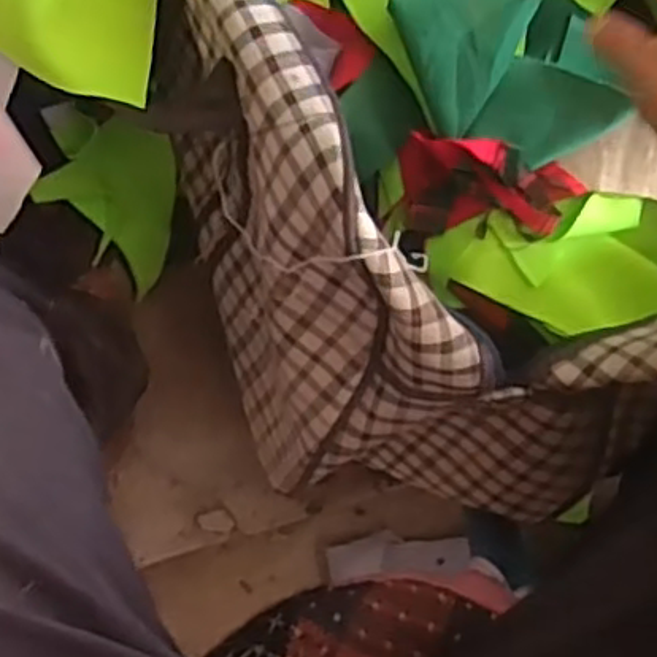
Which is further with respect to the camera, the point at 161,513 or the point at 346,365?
the point at 161,513

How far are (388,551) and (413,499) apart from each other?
0.046 m

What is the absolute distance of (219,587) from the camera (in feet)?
2.474

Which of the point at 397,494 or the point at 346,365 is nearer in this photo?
the point at 346,365

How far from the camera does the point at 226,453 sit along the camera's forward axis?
0.655 m

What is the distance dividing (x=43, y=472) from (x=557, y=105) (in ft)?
1.132

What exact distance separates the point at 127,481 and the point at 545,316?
1.013ft

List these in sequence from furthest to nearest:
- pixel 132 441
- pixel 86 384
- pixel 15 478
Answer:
pixel 132 441, pixel 86 384, pixel 15 478

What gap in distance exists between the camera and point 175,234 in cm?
62.5

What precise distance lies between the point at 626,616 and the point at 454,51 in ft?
1.010

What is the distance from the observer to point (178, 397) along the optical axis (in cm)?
65.0

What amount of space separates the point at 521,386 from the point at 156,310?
290mm

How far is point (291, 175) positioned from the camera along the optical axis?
0.400 meters

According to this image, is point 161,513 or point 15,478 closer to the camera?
point 15,478

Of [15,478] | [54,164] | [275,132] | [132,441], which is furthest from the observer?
[132,441]

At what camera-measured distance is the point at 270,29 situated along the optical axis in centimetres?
40.3

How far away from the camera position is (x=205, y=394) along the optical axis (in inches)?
25.71

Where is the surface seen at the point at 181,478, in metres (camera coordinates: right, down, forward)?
(-0.099, 0.102, 0.652)

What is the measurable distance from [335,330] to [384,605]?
147 mm

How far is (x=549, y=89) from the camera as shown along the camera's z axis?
0.503 m

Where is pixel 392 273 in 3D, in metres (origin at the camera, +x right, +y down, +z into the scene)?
(0.028, -0.024, 0.392)

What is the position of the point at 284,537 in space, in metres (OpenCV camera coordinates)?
(-0.033, 0.167, 0.760)

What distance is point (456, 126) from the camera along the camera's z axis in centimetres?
50.5
